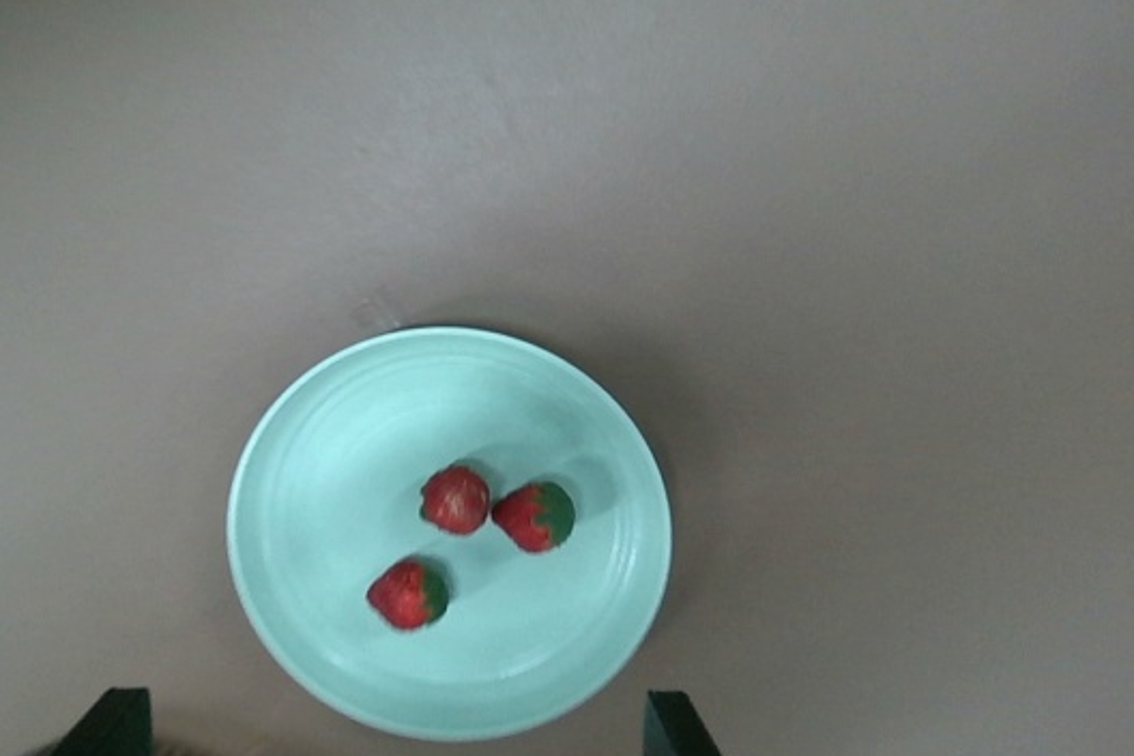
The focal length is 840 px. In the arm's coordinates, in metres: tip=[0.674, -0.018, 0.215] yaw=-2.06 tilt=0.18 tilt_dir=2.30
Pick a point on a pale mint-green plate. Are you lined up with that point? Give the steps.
Pale mint-green plate: pixel (297, 428)
Where the gripper would land: (460, 407)
Offset right in the image ≈ -0.072 m
Offset up in the image ≈ -0.007 m
Image right, in the arm's axes = (cos(yaw), sin(yaw)) = (cos(-2.06), sin(-2.06)) = (-0.470, -0.883)
Image up, in the arm's axes = (-sin(yaw), cos(yaw)) = (0.883, -0.470)
Move = offset right × image right + offset up × image up = -0.072 × (-0.470, -0.883) + (-0.007) × (0.883, -0.470) = (0.028, 0.067) m
Goal = tip + move = (0.674, -0.018) + (0.028, 0.067) = (0.702, 0.049) m
Distance to move = √(0.028² + 0.067²) = 0.073 m
Lined up (within 0.02 m)? 0.073 ≥ 0.02, so no
